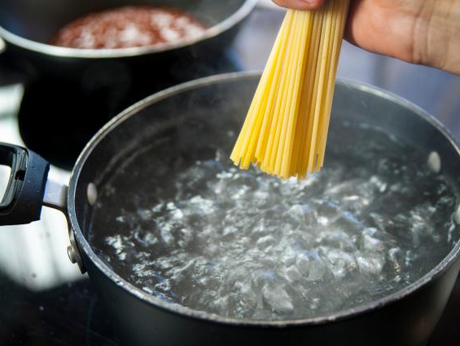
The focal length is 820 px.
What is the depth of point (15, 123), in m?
0.683
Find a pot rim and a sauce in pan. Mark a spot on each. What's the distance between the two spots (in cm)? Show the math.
Pot rim: pixel (273, 322), depth ≈ 40.3 cm
Sauce in pan: pixel (129, 28), depth ≈ 74.2 cm
Difference across the image ≈ 23.5 cm
Depth difference = 74.2 − 40.3 = 33.9 cm
Straight-line distance = √(difference across the image² + depth difference²) = √(23.5² + 33.9²) = 41.2 cm
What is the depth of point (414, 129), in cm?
56.2
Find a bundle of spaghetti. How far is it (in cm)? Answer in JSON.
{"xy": [295, 95], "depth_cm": 46.8}
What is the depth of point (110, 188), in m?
0.562
